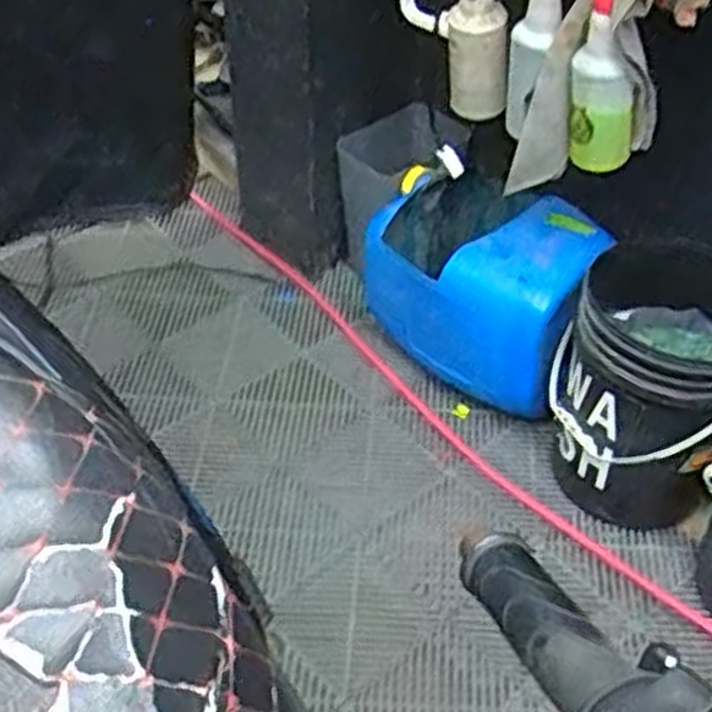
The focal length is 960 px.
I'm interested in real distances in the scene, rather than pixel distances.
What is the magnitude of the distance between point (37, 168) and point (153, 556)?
1473mm

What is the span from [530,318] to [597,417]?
0.651 feet

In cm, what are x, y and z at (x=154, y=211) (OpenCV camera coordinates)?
(-43.5, -31.5, 215.1)

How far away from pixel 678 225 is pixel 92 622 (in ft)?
3.951

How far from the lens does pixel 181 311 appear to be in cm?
195.1

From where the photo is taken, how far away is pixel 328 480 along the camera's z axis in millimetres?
1623

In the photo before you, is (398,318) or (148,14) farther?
(148,14)

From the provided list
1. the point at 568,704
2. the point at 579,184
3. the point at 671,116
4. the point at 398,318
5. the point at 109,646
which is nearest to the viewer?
the point at 568,704

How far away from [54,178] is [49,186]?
2.0 centimetres

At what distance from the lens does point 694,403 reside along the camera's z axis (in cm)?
129.7

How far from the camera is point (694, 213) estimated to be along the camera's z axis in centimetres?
146.2

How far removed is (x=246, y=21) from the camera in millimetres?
1755

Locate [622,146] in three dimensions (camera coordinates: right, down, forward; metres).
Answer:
(0.363, -0.286, 1.300)

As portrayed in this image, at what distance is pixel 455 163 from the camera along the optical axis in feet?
5.246

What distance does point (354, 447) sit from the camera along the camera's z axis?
1.669 metres

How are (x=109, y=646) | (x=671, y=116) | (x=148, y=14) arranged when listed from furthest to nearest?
(x=148, y=14)
(x=671, y=116)
(x=109, y=646)

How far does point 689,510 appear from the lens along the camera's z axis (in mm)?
1438

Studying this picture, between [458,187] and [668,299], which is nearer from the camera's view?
[668,299]

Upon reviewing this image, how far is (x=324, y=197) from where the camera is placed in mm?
1833

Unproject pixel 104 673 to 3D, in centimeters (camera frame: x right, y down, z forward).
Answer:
(-13.2, 16.8, 51.7)

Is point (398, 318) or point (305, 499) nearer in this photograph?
point (305, 499)

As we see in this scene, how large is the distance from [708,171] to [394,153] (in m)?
0.568

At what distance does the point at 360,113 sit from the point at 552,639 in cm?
149.1
